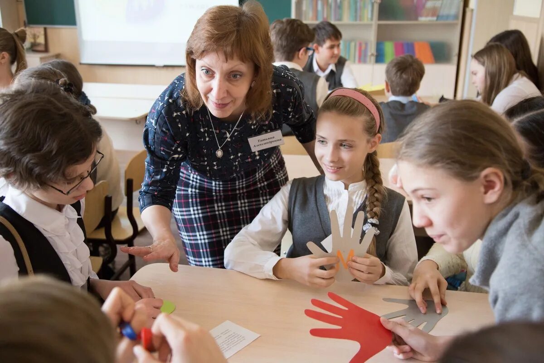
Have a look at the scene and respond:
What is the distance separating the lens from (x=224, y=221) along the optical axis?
1861 mm

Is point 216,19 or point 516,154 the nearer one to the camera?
point 516,154

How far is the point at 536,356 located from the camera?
17.6 inches

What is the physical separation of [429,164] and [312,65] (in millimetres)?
3768

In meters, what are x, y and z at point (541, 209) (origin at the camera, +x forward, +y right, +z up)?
(0.89, 0.51, -0.05)

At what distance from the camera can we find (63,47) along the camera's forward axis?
6.44 m

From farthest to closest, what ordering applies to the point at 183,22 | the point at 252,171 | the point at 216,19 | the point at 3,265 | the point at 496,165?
the point at 183,22
the point at 252,171
the point at 216,19
the point at 3,265
the point at 496,165

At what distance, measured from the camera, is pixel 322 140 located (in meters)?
1.65

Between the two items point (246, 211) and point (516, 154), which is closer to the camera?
point (516, 154)

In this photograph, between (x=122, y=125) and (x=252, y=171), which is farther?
(x=122, y=125)

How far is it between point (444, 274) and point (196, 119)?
3.28ft

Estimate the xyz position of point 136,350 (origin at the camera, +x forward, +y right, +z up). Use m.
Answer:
(0.73, -0.21, -0.26)

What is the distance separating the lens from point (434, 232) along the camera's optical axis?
1013mm

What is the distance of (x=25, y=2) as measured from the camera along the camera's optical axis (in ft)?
20.4

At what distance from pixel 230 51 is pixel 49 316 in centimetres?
111

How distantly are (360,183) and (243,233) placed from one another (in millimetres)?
444

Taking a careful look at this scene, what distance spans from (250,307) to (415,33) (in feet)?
18.1

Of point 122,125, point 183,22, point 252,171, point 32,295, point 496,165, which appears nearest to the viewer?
point 32,295

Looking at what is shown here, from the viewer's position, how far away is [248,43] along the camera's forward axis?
1.48m

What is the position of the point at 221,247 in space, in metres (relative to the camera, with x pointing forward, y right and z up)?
(1.88, -0.20, -0.26)

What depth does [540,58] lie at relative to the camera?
401 cm

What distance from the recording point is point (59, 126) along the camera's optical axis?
1.21 m

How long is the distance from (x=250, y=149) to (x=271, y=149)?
0.40 ft
